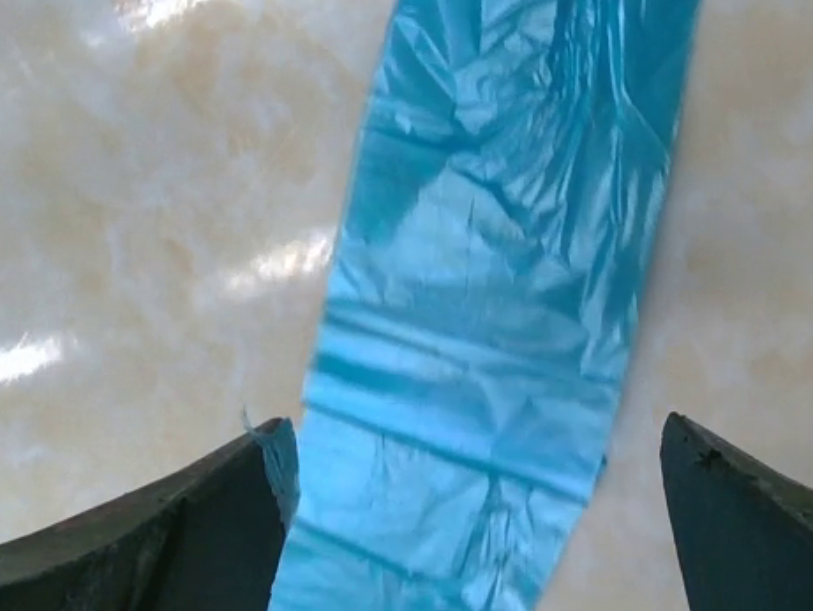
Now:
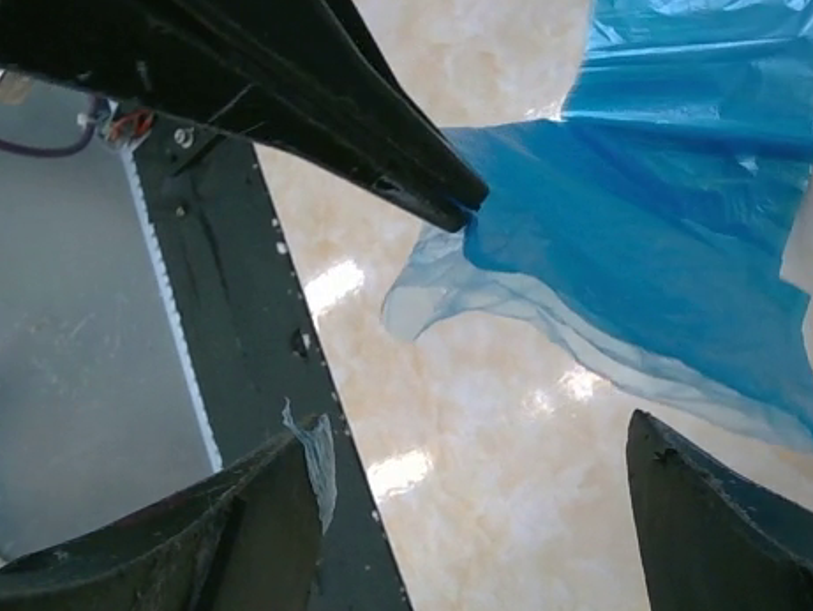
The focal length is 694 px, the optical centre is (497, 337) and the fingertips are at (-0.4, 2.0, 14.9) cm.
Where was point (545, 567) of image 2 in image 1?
out of view
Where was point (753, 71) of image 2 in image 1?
[532, 406]
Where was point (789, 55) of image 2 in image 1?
[573, 394]
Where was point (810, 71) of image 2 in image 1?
[592, 420]
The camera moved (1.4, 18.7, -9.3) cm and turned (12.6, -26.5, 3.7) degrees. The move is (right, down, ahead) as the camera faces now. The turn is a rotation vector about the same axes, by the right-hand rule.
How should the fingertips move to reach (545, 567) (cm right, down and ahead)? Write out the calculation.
Match in image 1: out of view, so can't triangulate
Estimated depth ≈ 36.4 cm
Right of the camera = (x − centre x) × depth / focal length = (545 − 497) × 36.4 / 694 = 2.5 cm
Down from the camera = (y − centre y) × depth / focal length = (567 − 337) × 36.4 / 694 = 12.1 cm
Offset = (right, down, depth) − fingertips = (2.5, 12.1, 36.4) − (-0.4, 2.0, 14.9) = (2.9, 10.1, 21.5) cm
Between the fingers? no
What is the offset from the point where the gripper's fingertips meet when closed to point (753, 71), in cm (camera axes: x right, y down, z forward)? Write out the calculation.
Match in image 1: (532, 406)
Lens distortion: small
Without the rotation = (532, 406) rotated by (-12.6, 26.5, -3.7) degrees = (913, 578)
Parallax in y = 578 − 71 = 507 px
Pixels from centre = 578 − 337 = 241 px
Depth = (focal length × move down − pixels from centre × move ahead) / parallax = (694 × 18.7 − 241 × (-9.3)) / 507 = (12977.8 − (-2241.3)) / 507 = 15219.1 / 507 = 30.0 cm
Right of the camera ≈ 11.2 cm
Down from the camera ≈ -11.6 cm
Offset = (right, down, depth) − fingertips = (11.2, -11.6, 30.0) − (-0.4, 2.0, 14.9) = (11.6, -13.6, 15.1) cm
Between the fingers? no
